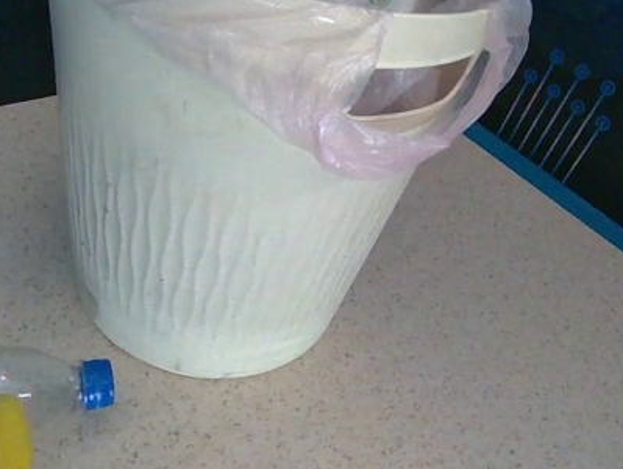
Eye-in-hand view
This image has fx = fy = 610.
Prompt: Is the camera more than 30 cm away from the surface at x=395, y=268?
Response: Yes.

Prompt: Depth of the surface at x=434, y=235 from the viewer? Answer in cm. Reply in plain English.
Response: Looking through the camera, the surface at x=434, y=235 is about 63.2 cm away.

Prompt: Seen from the camera, which is farther off, the surface at x=378, y=250 or the surface at x=128, y=153? Reply in plain English.
Response: Between the surface at x=378, y=250 and the surface at x=128, y=153, the one lying at greater depth is the surface at x=378, y=250.

Prompt: Has the surface at x=486, y=452 got more than 30 cm of space between it and the camera?
Response: Yes.

Prompt: Depth reading at the surface at x=348, y=158? Answer in cm. Reply in plain English.
Response: The camera is separated from the surface at x=348, y=158 by 26.1 cm.

Prompt: What depth does the camera see the surface at x=542, y=72 at? Answer in cm. Reply in plain English.
Response: The estimated depth of the surface at x=542, y=72 from the camera is 76.0 cm.

Prompt: Distance, the surface at x=128, y=153 to the surface at x=486, y=452? Answer in cm. Reply in plain English.
Response: As the crow flies, the surface at x=128, y=153 to the surface at x=486, y=452 is 33.8 cm.

Prompt: Kindly provide the distance between the surface at x=378, y=250 and the surface at x=348, y=158. Answer in cm. Reply in plain English.
Response: As the crow flies, the surface at x=378, y=250 to the surface at x=348, y=158 is 33.8 cm.

